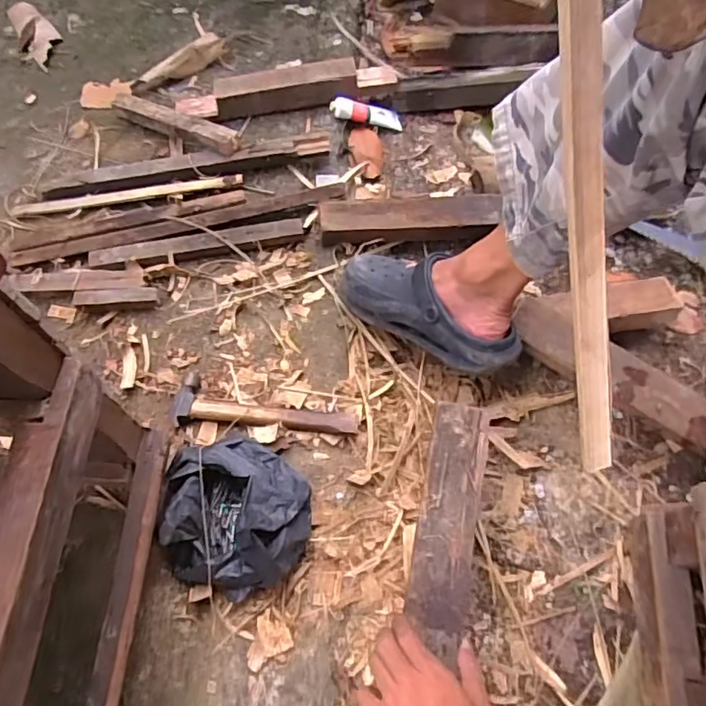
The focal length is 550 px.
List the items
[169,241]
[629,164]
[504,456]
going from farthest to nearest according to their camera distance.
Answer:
[169,241] → [504,456] → [629,164]

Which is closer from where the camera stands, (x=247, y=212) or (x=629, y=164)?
(x=629, y=164)

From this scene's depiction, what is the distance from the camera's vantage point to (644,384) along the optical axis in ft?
2.408

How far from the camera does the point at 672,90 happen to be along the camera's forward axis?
0.408 metres

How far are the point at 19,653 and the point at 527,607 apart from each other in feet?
1.783

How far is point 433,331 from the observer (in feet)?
2.365

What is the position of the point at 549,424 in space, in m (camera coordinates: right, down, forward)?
(0.272, 0.099, 0.790)

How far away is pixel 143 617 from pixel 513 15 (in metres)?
1.254

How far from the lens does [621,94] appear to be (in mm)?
454

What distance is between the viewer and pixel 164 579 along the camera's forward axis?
25.86 inches

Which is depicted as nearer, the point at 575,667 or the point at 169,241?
the point at 575,667

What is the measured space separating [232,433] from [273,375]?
94 mm

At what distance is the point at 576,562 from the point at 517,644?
0.123 metres

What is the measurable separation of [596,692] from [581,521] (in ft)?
0.617

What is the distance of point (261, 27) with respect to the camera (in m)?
1.106

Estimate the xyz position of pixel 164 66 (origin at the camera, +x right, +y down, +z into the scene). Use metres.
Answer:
(-0.354, -0.539, 1.012)

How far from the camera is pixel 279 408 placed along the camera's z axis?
2.411ft

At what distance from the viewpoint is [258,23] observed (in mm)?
1112

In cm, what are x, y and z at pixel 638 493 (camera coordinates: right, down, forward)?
(37.7, 18.5, 75.8)

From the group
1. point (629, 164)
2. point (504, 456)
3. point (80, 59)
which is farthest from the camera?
point (80, 59)

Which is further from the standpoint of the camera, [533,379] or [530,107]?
[533,379]

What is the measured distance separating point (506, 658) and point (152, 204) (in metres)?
0.825

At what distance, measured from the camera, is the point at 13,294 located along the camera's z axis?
1.292ft
